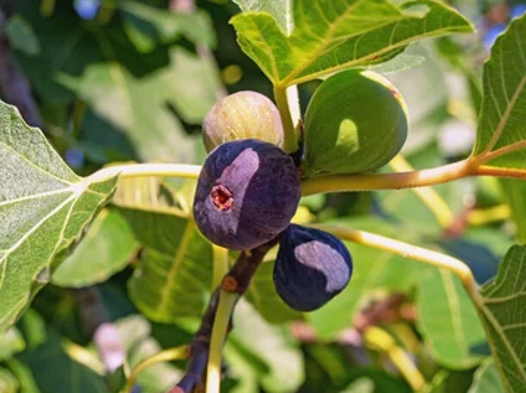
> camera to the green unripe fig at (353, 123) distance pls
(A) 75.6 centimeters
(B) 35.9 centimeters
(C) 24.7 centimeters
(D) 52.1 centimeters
D
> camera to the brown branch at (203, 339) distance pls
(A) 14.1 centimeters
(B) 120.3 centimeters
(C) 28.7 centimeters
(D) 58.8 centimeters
D
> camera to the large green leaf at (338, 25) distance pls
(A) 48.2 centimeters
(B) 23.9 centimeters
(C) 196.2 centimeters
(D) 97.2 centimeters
A
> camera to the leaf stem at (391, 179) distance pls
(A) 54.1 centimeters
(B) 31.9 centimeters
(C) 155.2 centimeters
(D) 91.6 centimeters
A
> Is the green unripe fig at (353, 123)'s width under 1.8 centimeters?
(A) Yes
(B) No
B
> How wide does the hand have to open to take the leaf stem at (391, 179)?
0.6 centimeters.
